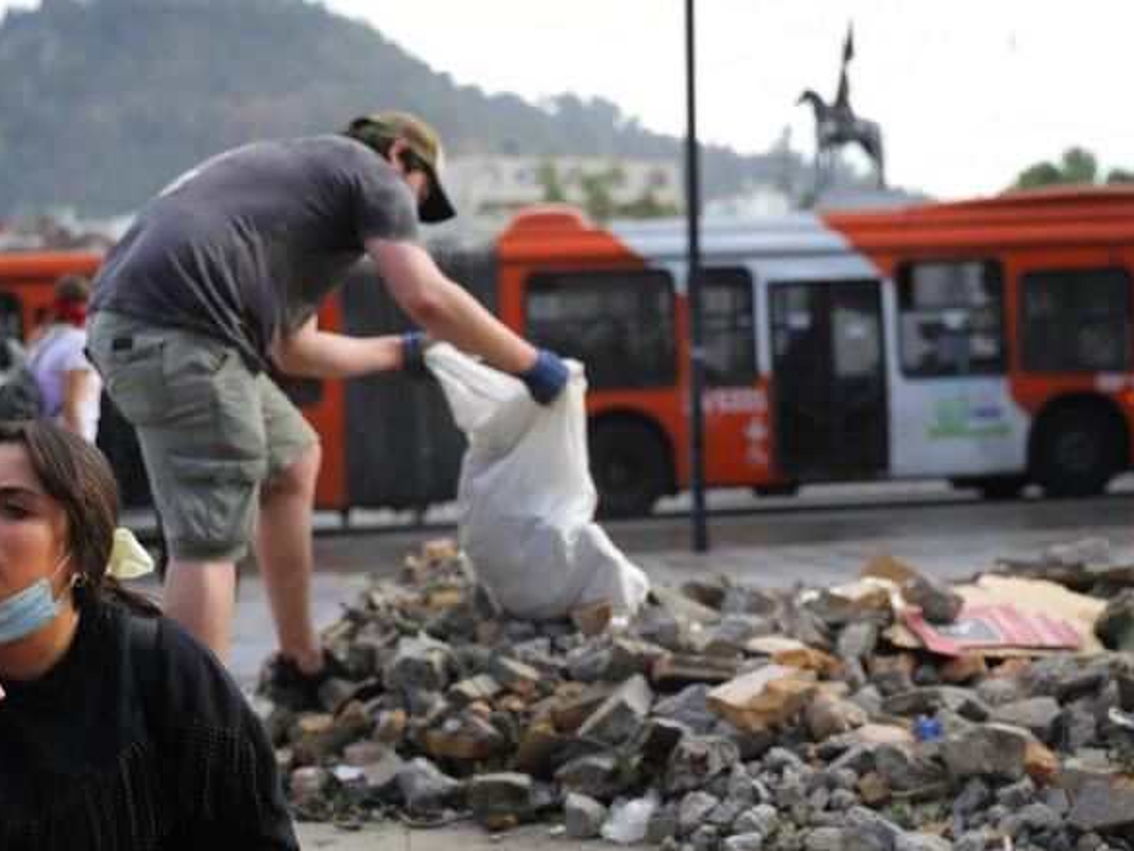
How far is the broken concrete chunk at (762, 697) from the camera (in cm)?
502.3
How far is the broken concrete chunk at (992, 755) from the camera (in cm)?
460.9
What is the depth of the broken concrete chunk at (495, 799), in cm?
485.5
